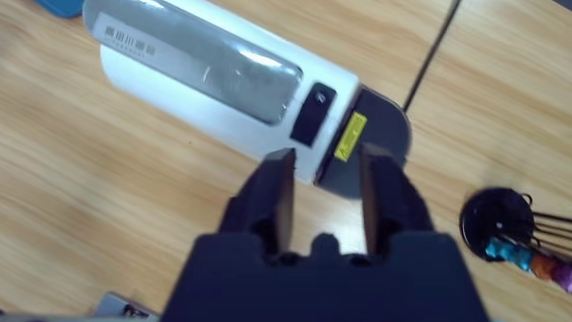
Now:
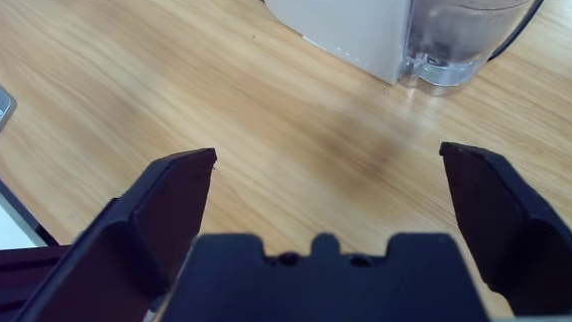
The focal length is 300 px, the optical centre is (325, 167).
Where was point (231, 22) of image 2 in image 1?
[167, 130]
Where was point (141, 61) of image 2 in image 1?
[84, 169]
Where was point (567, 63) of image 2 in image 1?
[424, 156]
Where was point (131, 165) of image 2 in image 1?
[98, 264]
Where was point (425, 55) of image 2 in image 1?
hidden
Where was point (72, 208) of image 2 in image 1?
[50, 307]
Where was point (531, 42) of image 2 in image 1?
hidden
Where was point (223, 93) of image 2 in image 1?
[171, 194]
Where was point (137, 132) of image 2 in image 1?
[97, 235]
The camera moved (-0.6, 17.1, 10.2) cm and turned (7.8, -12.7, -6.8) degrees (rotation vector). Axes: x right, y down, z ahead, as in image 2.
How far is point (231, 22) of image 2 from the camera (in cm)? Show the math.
Match in image 1: (167, 130)
Lens distortion: small
Corrected for the turn = (167, 130) rotated by (-7.8, 12.7, 6.8) degrees = (248, 159)
Parallax in y = 159 - 22 = 137 px
Pixels from centre = 159 - 167 = -8 px
Depth = (focal length × move down - pixels from centre × move ahead) / parallax = (300 × 17.1 - (-8) × 10.2) / 137 = (5130 - (-81.6)) / 137 = 5211.6 / 137 = 38.0 cm
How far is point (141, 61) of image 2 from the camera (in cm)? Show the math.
Match in image 1: (84, 169)
Lens distortion: small
Corrected for the turn = (84, 169) rotated by (-7.8, 12.7, 6.8) degrees = (176, 186)
Parallax in y = 186 - 61 = 125 px
Pixels from centre = 186 - 167 = 19 px
Depth = (focal length × move down - pixels from centre × move ahead) / parallax = (300 × 17.1 - 19 × 10.2) / 125 = (5130 - 193.8) / 125 = 4936.2 / 125 = 39.5 cm
